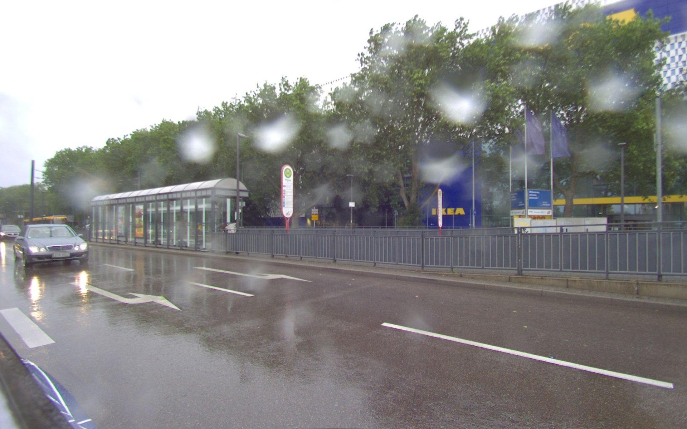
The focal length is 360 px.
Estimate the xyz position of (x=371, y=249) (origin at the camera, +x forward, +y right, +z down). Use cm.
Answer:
(962, 90, 94)

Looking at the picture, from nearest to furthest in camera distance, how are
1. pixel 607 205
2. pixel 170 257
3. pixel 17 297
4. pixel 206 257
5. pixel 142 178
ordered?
pixel 17 297, pixel 206 257, pixel 170 257, pixel 607 205, pixel 142 178

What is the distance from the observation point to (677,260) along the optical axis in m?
5.71

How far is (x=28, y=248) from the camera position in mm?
10328

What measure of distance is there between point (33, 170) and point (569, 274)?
5376cm

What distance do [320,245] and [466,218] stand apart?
169ft

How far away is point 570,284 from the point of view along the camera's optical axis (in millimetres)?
6482

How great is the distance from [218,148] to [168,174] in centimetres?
1189

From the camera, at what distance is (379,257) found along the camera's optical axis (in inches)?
371

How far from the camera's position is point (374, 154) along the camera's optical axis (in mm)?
31584

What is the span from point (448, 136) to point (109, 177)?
205ft

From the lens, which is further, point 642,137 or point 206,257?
point 642,137

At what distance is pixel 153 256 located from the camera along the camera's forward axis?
1577cm

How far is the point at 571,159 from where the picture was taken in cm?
3600

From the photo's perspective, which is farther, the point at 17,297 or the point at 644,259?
the point at 17,297

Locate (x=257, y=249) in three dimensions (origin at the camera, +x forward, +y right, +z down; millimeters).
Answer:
(12796, -2888, 1264)

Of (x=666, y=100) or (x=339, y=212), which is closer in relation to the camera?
(x=666, y=100)

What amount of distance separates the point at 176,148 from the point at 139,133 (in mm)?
15984

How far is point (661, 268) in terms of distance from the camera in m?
5.79

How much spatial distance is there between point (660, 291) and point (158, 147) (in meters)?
64.5

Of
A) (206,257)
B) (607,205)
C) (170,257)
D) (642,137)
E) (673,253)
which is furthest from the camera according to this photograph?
(607,205)

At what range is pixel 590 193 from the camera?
47.1 metres

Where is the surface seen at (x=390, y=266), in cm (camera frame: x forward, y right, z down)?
(926, 135, 135)
